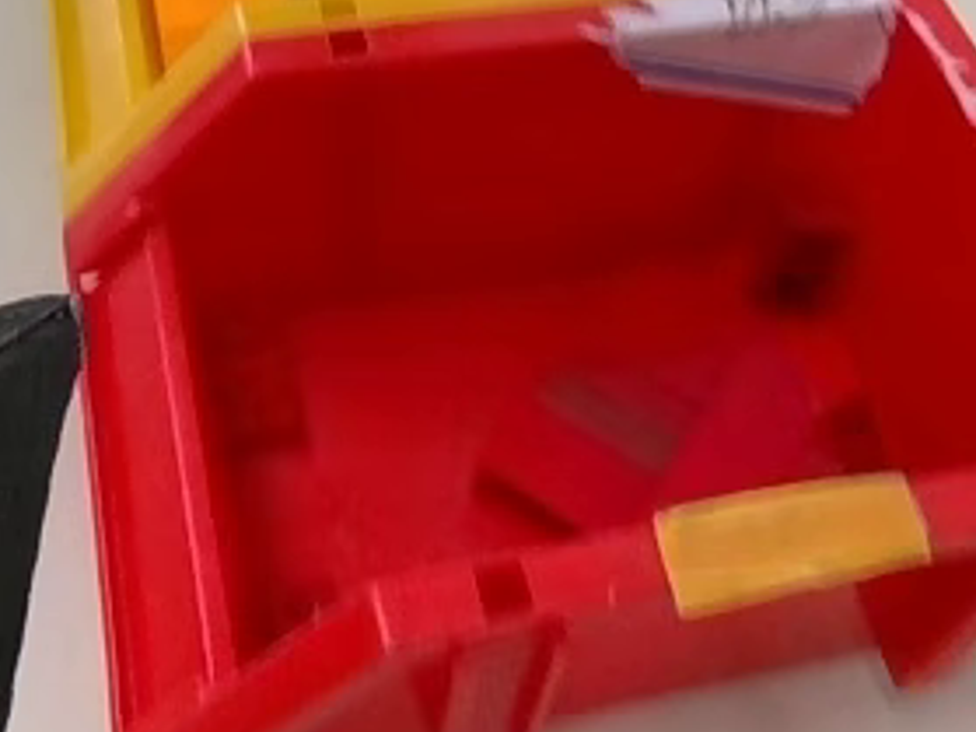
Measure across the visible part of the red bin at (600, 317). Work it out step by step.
True size ≈ 12.4 cm
Endpoints: (570, 13), (638, 696)
Apparent size = √((638 − 570)² + (696 − 13)²) = 686 px
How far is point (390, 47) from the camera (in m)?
0.253
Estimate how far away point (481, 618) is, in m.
0.184
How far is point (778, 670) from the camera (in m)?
0.258
